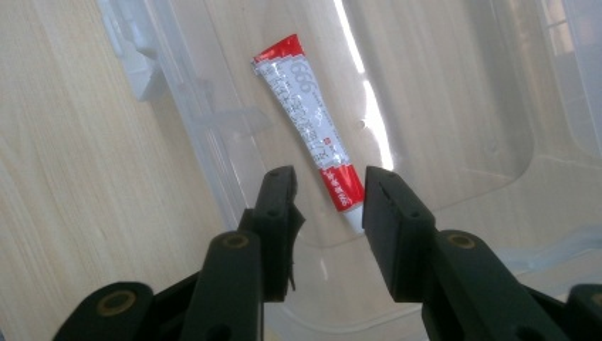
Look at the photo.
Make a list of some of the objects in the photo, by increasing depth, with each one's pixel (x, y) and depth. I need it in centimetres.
1. red white glue tube: [284, 66], 19.0 cm
2. clear plastic container: [572, 29], 20.0 cm
3. clear plastic container: [474, 104], 20.6 cm

